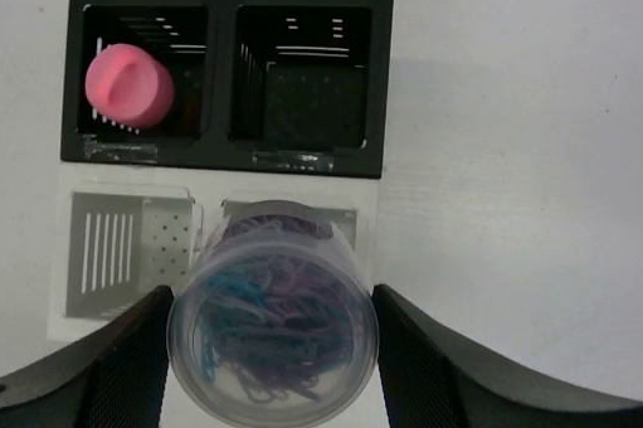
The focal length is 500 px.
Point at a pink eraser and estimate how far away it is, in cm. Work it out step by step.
Location: (130, 88)
Opposite edges: (90, 66), (170, 106)
Size in the image = √((170 − 90)² + (106 − 66)²) = 89 px
Physical size ≈ 4.7 cm
Distance = focal length × physical size / size in the image = 500 × 4.7 / 89 = 26.4 cm
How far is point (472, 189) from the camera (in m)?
0.38
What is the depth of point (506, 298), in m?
0.38
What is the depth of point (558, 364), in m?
0.38
